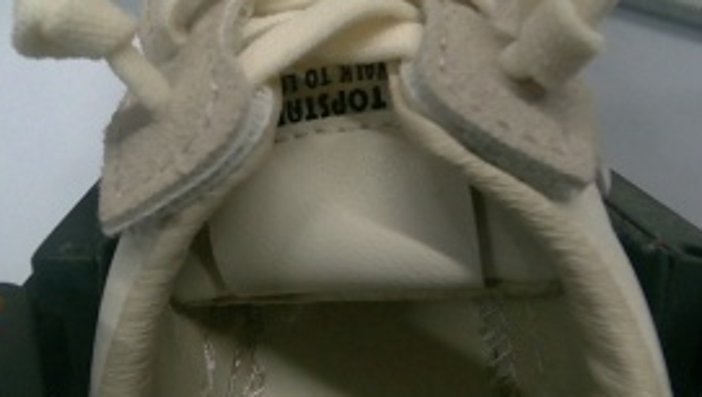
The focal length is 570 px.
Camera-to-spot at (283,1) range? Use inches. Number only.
2.6
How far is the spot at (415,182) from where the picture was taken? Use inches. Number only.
2.6
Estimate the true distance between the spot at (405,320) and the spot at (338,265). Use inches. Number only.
0.8
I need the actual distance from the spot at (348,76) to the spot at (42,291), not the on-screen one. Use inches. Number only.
1.8
